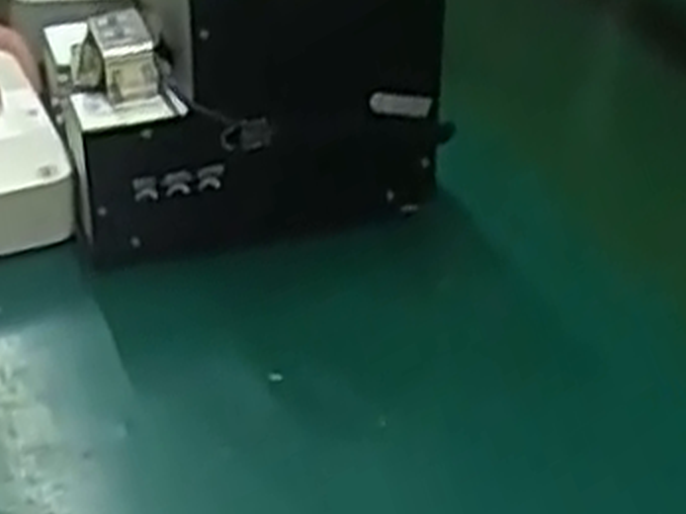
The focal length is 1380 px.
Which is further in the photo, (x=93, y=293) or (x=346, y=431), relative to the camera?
(x=93, y=293)

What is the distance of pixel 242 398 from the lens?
0.61 m

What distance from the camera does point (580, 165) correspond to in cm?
112.5

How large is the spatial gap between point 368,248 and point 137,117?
131mm

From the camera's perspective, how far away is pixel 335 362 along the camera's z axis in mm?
620

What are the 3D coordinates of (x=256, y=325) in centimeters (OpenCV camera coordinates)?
(-4.0, 3.2, 64.3)

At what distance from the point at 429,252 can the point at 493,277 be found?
1.37 inches

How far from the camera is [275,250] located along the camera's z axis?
0.69 meters

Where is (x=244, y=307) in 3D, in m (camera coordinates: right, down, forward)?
(-0.047, 0.024, 0.656)

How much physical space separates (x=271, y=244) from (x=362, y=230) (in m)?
0.05

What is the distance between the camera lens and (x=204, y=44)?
2.093 feet

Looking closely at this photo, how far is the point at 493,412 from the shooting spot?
63.2cm

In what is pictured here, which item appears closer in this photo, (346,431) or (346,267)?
(346,431)

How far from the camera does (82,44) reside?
695 millimetres

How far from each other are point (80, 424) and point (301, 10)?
0.705 feet

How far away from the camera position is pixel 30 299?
2.216ft

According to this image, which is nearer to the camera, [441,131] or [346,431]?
[346,431]

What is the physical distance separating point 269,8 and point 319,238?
12.3 cm

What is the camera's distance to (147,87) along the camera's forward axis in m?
0.66

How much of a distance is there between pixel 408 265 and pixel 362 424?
100 millimetres

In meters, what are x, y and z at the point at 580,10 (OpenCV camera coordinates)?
(0.223, -0.233, 1.336)
